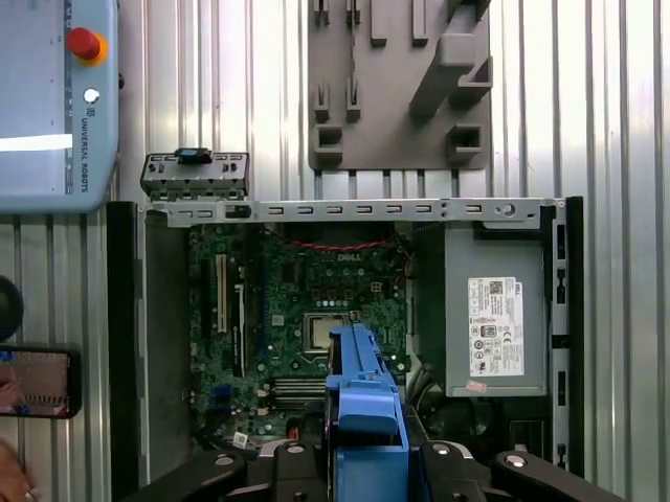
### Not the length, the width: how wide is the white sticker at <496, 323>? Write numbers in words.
four centimetres

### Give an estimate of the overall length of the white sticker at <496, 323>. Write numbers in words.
eight centimetres

